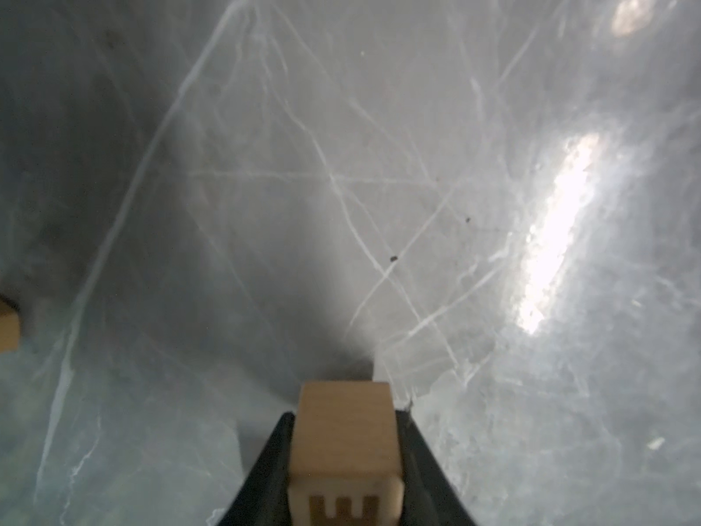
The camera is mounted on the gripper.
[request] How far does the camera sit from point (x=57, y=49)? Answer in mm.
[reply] It's about 74mm away.
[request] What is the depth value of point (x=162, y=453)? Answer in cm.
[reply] Looks like 15cm.
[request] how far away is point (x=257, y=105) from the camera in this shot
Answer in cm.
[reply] About 8cm from the camera.
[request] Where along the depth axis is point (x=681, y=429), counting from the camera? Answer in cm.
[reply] That's 11cm.
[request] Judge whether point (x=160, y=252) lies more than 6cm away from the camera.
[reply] yep
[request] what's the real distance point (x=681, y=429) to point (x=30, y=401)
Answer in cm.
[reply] About 28cm, straight-line.
